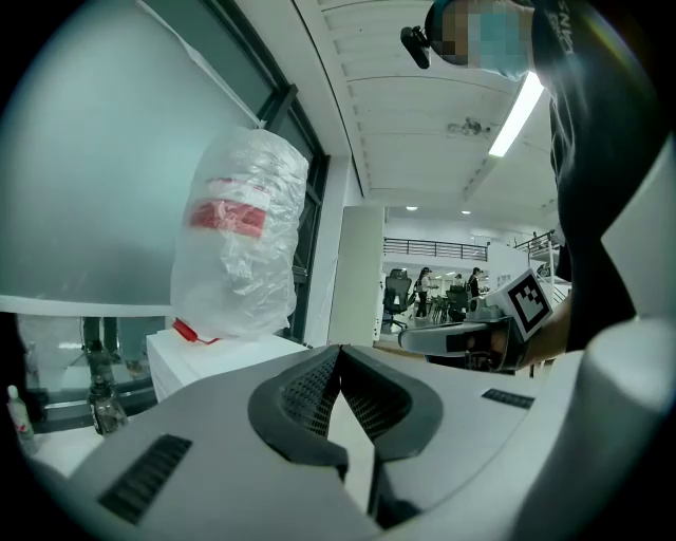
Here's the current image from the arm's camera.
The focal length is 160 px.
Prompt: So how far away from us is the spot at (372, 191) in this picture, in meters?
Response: 3.036m

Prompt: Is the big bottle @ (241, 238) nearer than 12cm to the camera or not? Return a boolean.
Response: false

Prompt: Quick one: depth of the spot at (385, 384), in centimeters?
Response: 6.2cm

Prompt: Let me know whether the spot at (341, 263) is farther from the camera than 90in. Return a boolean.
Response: false

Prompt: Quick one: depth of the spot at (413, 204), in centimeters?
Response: 287.5cm

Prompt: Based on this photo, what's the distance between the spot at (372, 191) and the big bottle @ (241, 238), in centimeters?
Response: 330.3cm

